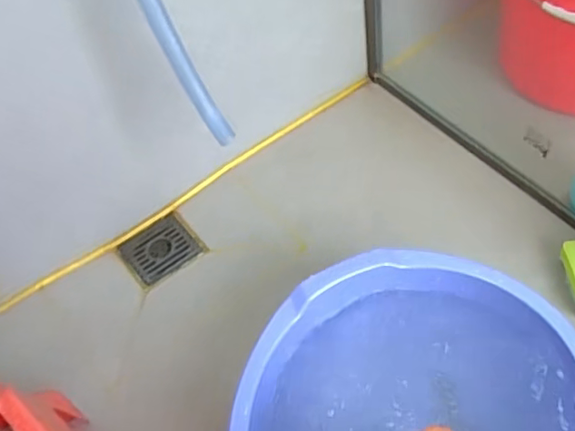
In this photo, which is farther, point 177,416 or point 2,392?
point 177,416

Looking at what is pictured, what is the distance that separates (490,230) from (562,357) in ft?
1.030

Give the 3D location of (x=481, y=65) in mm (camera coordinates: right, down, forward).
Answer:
(344, -266, 984)

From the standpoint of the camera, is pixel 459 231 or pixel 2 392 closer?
pixel 2 392

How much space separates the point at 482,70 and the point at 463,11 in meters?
0.111

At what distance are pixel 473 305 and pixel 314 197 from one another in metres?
0.346

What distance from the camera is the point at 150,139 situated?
81.7cm

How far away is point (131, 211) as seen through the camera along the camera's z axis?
2.862 ft

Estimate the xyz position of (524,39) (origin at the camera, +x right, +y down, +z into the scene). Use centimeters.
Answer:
(39.8, -29.9, 92.4)

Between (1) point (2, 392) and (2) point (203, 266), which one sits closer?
(1) point (2, 392)

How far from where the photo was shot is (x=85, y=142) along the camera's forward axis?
0.775 meters

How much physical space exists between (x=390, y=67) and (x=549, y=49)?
0.891ft

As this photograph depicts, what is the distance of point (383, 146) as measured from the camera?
35.42 inches

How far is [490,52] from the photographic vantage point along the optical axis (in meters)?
0.966

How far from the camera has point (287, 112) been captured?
3.064ft

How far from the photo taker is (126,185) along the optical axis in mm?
846

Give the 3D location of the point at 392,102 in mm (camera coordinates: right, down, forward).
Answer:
(177, -188, 954)

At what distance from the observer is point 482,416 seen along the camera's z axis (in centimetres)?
54.0

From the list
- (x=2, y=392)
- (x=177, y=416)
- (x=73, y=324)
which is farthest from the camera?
(x=73, y=324)

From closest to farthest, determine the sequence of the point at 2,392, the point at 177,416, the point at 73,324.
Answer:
the point at 2,392, the point at 177,416, the point at 73,324

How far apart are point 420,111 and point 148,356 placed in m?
0.547

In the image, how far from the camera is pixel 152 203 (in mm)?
884

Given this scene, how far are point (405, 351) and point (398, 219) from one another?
0.298m
